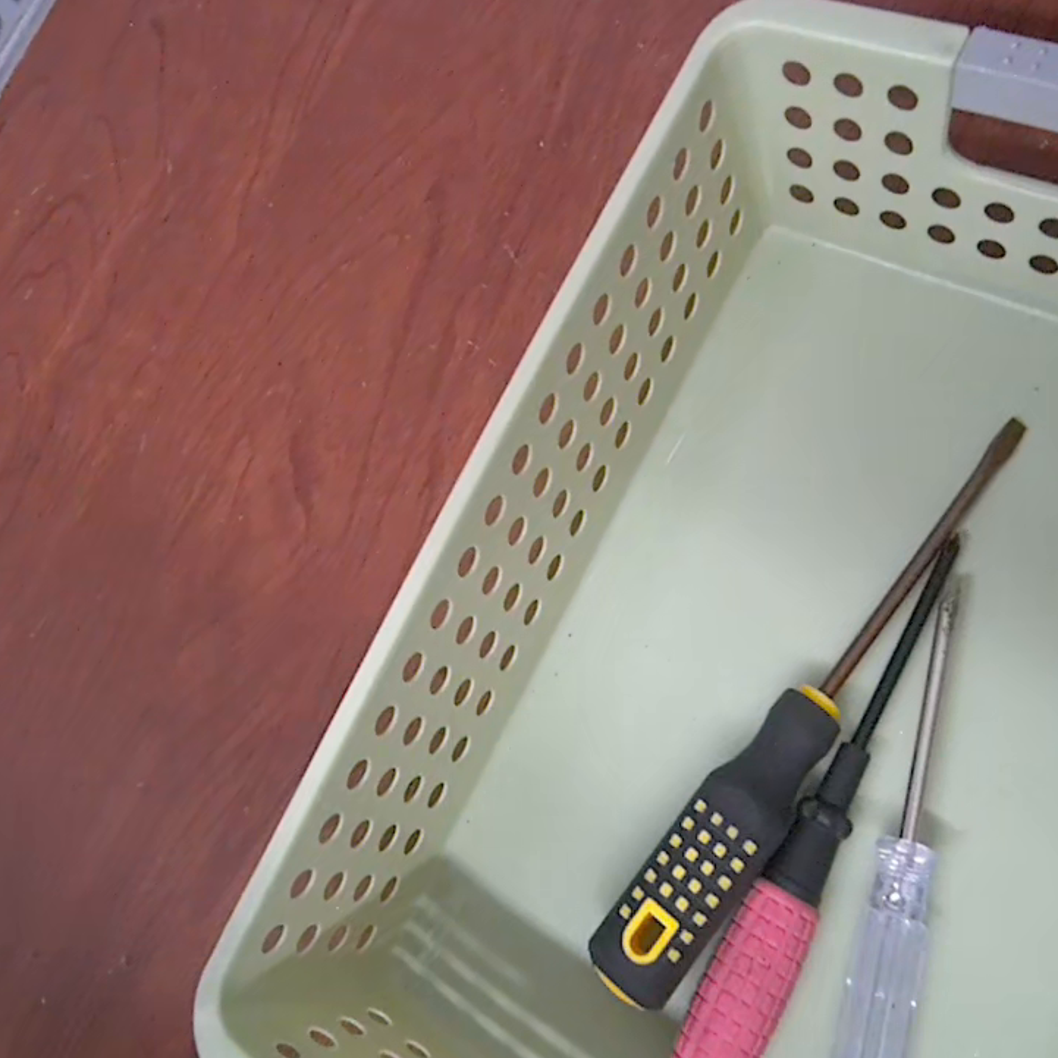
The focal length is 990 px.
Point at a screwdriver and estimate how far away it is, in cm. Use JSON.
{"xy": [649, 938], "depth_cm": 27.1}
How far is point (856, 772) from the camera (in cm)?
27.4
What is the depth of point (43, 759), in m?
0.378
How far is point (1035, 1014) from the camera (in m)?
0.253
